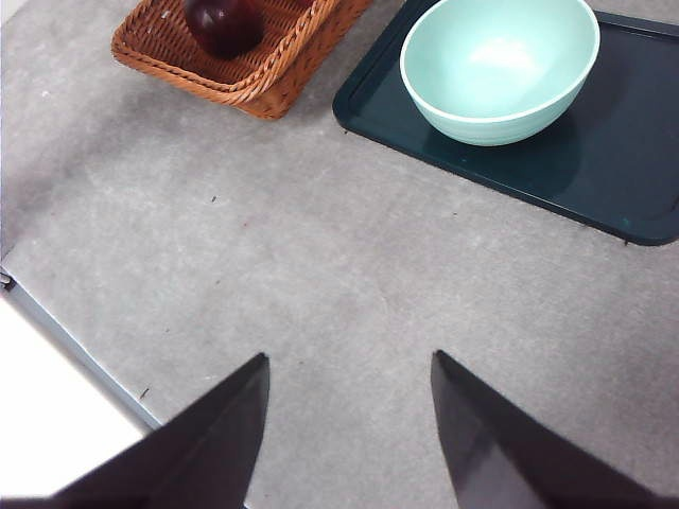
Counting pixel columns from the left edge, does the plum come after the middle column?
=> No
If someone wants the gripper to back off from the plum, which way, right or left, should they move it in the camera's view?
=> Right
